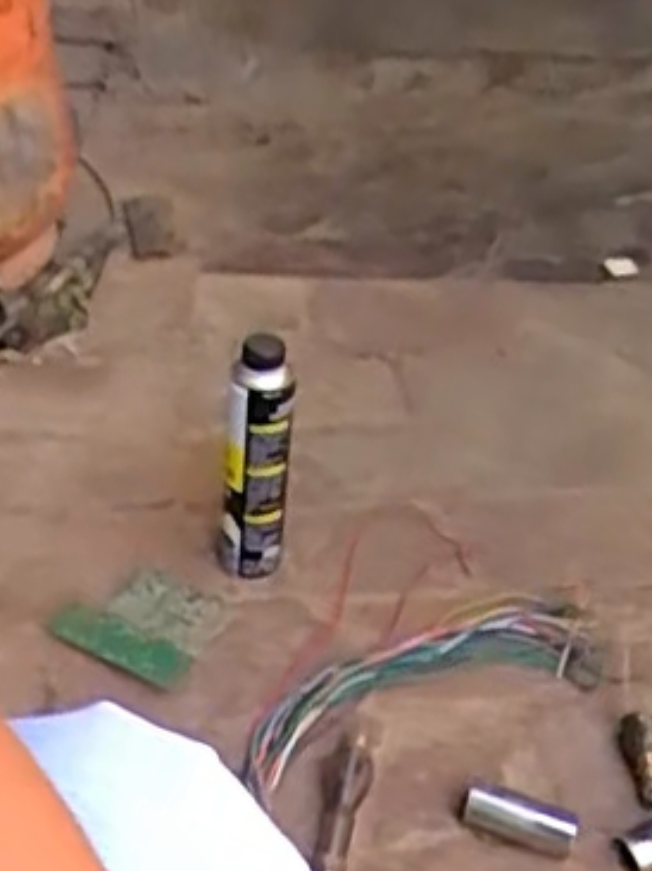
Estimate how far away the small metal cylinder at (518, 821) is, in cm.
93.2
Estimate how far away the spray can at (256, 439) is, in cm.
107.2
